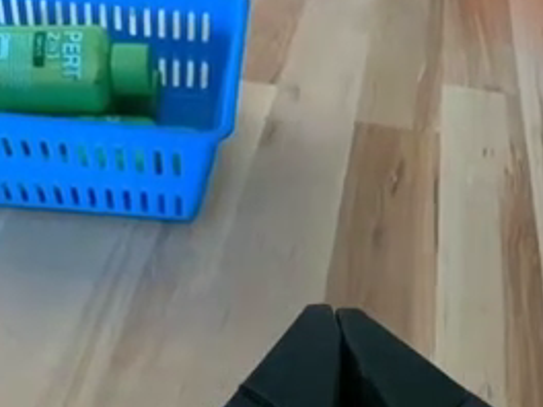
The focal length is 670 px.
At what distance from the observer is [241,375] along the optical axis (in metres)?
0.235

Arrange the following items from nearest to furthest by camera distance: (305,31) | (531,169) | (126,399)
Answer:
(126,399), (531,169), (305,31)

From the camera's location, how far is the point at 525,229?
0.300 metres

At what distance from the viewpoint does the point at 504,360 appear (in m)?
0.248

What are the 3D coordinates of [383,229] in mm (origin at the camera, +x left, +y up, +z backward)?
(-49, -12, -293)

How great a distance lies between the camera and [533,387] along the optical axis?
0.240 m

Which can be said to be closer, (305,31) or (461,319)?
(461,319)

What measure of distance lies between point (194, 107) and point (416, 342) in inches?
6.40

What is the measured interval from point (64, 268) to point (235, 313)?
71 mm

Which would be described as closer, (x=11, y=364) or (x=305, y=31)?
(x=11, y=364)

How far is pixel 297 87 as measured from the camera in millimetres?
369

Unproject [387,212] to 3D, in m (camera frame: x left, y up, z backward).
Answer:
(-0.052, -0.004, -0.301)

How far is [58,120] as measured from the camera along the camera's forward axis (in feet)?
0.799

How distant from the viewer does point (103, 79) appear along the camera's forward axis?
28.8 centimetres

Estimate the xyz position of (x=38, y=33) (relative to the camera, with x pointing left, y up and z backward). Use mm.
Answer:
(100, 73, -288)

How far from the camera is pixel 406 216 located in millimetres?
301

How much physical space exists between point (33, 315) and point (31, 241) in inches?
1.51

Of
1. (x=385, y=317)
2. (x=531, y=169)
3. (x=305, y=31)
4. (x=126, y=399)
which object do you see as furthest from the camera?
(x=305, y=31)

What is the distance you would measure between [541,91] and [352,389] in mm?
344

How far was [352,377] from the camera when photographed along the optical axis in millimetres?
83

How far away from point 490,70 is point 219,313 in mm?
237

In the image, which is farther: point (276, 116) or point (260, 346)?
point (276, 116)

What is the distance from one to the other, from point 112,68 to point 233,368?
142mm
